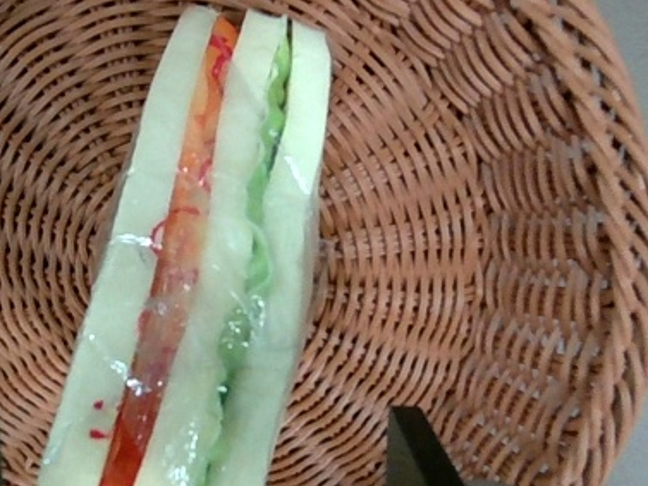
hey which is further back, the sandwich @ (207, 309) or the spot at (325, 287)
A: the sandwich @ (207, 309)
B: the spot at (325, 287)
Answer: B
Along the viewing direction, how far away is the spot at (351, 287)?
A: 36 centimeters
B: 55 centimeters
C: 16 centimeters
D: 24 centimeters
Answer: D
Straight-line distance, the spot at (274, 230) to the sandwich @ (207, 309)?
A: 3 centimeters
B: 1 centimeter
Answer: A
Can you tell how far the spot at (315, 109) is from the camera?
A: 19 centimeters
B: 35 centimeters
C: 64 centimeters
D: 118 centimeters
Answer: A
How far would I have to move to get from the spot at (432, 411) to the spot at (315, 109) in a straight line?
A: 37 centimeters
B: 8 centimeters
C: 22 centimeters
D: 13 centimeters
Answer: D
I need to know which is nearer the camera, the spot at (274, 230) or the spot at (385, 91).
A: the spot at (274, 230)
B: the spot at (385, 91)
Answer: A
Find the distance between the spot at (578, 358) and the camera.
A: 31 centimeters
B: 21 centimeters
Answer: B
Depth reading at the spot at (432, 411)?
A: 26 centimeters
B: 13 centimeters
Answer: A
